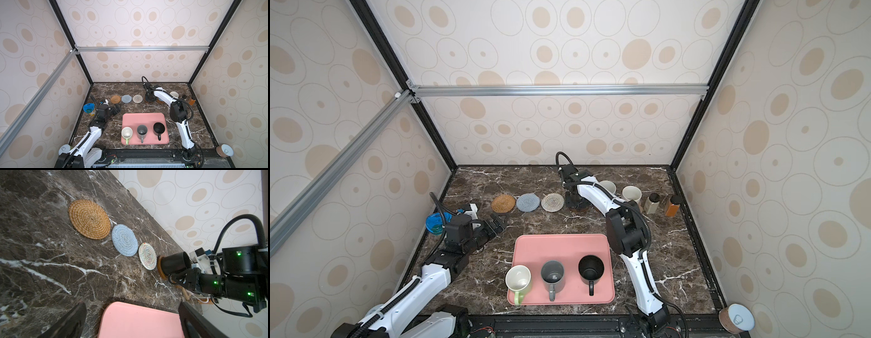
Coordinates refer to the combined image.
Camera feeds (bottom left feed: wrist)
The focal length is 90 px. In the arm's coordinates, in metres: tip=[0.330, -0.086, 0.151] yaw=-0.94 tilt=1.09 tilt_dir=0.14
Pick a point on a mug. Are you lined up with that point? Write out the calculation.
Mug: at (173, 263)
Going straight down, the gripper lands at: (84, 305)
Offset right in the image: about 0.285 m
Offset up in the image: about 0.131 m
Image right, in the arm's axes = (cos(yaw), sin(yaw)) = (cos(-0.94), sin(-0.94)) = (0.590, -0.808)
Image up, in the arm's axes = (-sin(yaw), cos(yaw)) = (0.808, 0.590)
Move = offset right * image right + offset up * image up = 0.285 * (0.590, -0.808) + 0.131 * (0.808, 0.590) = (0.274, -0.153) m
Target = tip + move = (0.330, -0.086) + (0.274, -0.153) = (0.604, -0.239) m
Distance to move = sqrt(0.274^2 + (-0.153)^2) = 0.314 m
Lined up (within 0.02 m)? 0.314 >= 0.02, so no
